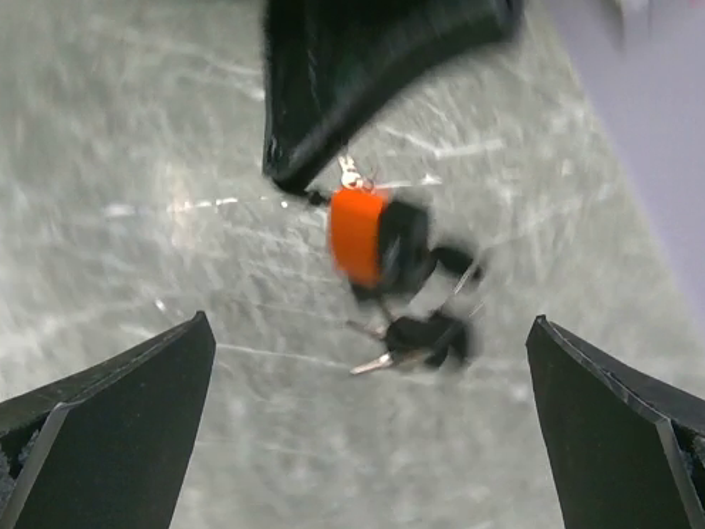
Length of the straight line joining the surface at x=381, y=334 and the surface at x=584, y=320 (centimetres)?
23.7

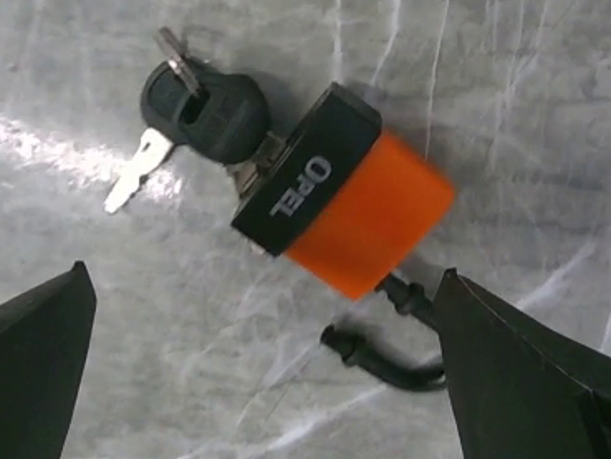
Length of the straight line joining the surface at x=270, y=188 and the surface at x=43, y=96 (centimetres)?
8.0

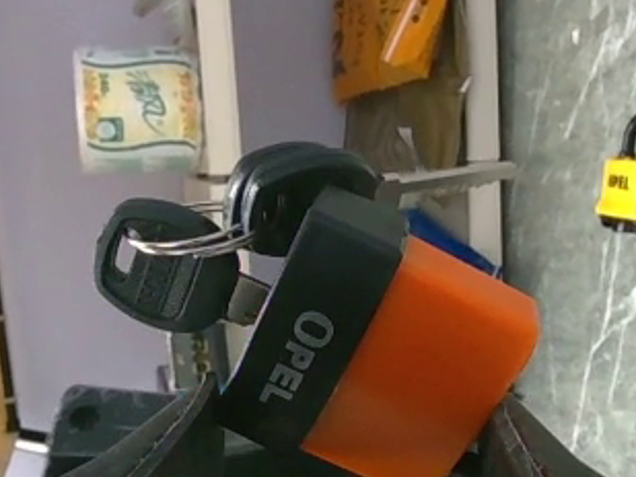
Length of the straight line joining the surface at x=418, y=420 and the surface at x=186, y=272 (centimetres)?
4.8

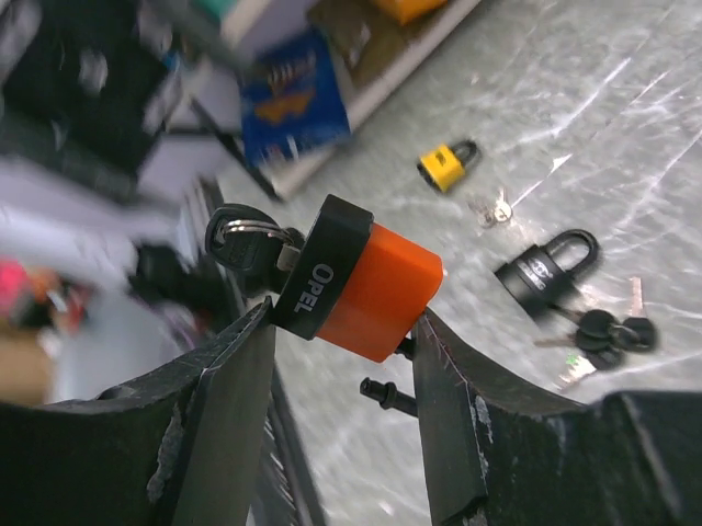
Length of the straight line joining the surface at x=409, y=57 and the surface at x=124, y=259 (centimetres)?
48.2

